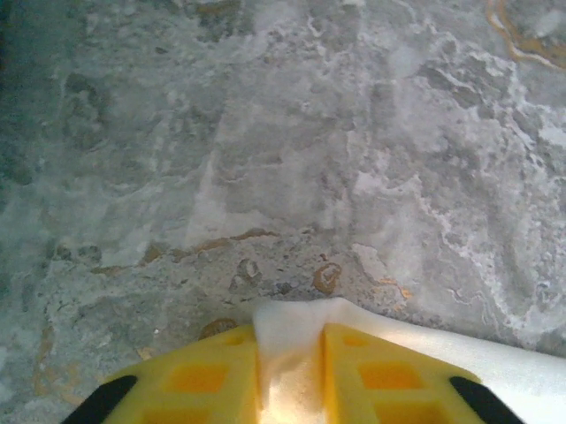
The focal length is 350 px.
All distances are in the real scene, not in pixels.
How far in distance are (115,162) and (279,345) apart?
0.062m

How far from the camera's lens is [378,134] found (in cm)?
8.9

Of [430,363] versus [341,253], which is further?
[341,253]

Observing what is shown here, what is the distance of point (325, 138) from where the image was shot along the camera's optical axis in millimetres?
88

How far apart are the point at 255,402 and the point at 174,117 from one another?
6.8cm

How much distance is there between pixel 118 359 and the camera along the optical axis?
3.67 inches

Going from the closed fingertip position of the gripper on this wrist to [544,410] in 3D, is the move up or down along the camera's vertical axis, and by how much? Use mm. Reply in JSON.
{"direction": "down", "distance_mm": 22}

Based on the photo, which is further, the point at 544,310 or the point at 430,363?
the point at 544,310

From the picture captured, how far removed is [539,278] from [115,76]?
12.5 centimetres

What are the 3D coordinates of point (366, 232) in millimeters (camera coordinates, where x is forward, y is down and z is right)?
(92, 5, 21)

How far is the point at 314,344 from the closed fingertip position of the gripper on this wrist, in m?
0.007

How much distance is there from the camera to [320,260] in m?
0.092

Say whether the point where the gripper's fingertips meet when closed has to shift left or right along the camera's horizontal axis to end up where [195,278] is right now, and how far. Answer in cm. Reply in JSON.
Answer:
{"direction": "left", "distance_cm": 2.6}

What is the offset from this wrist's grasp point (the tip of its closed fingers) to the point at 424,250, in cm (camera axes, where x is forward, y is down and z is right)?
(0.1, -2.5, 3.6)

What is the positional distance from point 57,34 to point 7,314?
0.072m

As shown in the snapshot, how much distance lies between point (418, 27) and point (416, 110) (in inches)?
0.80

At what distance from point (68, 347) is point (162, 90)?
0.072 metres

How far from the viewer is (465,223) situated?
0.093 meters

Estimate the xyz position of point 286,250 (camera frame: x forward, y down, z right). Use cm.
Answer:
(9.2, 1.0, 0.0)

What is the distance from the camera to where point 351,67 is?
0.284ft

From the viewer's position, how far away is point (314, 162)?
0.292ft

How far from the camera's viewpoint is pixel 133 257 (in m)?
0.090

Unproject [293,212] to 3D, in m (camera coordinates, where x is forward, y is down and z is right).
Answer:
(0.090, 0.000, 0.002)

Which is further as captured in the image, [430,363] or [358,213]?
[358,213]

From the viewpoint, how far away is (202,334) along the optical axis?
0.093 metres
